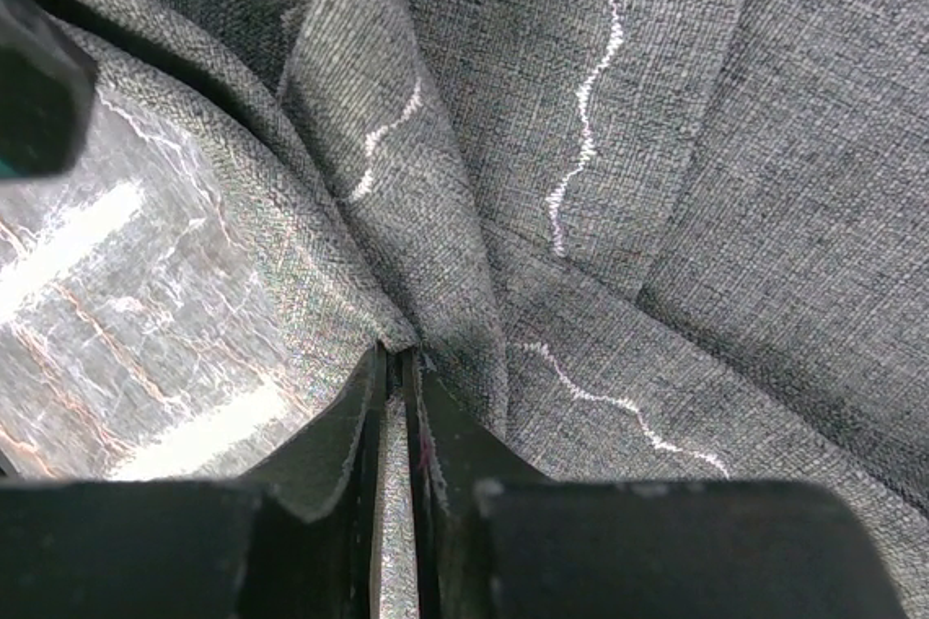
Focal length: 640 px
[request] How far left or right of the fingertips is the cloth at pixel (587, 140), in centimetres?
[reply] My estimate is 4.0 centimetres to the right.
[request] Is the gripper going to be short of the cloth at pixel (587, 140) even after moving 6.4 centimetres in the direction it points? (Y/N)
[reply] N
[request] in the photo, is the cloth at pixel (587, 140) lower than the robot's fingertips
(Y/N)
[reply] N.
